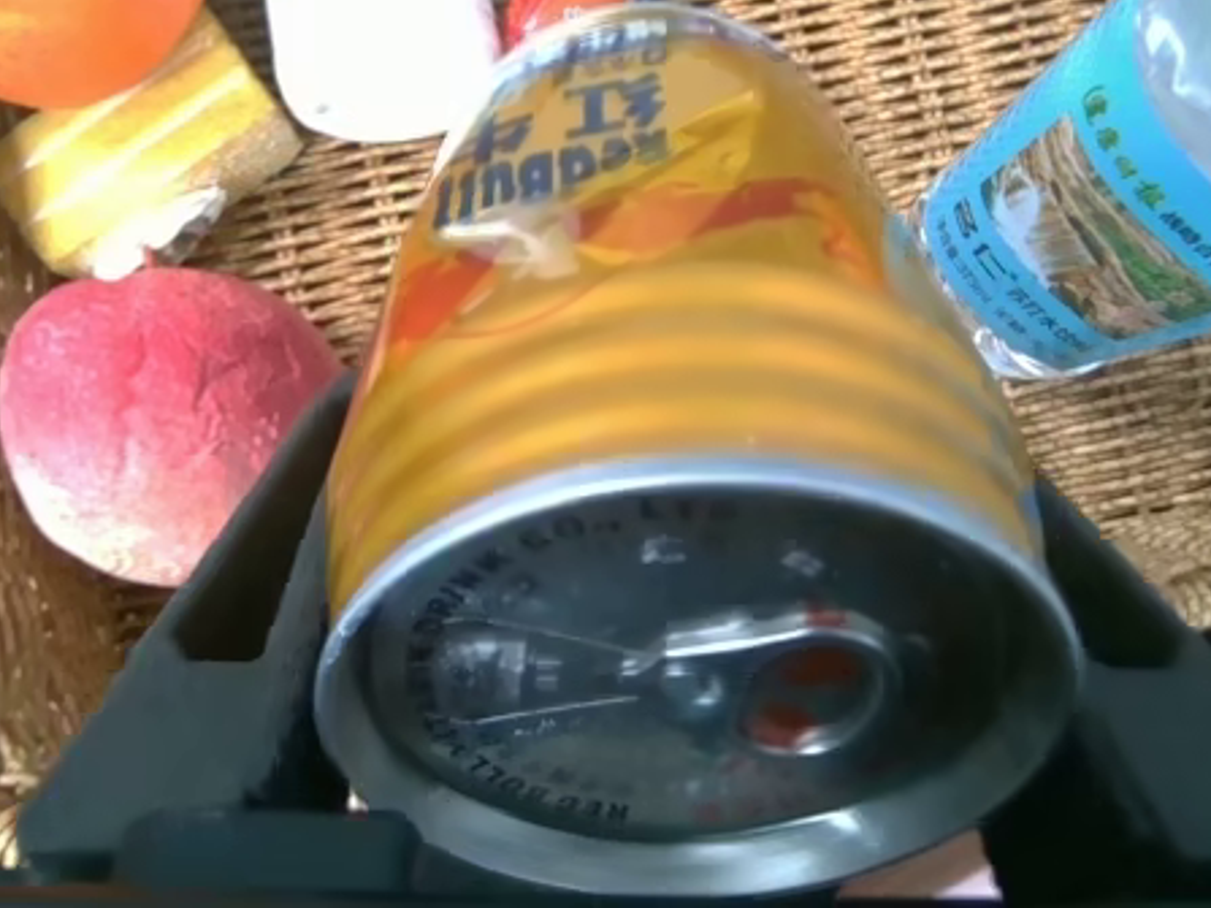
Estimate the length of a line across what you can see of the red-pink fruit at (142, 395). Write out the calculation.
Actual size: about 6.3 cm
Edge pixels: (42, 530), (230, 278)
Size in pixels = sqrt((230 - 42)^2 + (530 - 278)^2) = 314 px
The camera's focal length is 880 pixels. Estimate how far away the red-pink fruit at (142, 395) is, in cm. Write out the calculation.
Depth = focal length * actual size / size in pixels = 880 * 6.3 / 314 = 17.7 cm
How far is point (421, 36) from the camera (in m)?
0.192
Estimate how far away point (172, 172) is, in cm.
20.5
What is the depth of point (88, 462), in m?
0.170
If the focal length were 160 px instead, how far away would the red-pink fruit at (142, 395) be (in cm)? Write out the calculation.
Depth = focal length * actual size / size in pixels = 160 * 6.3 / 314 = 3.2 cm
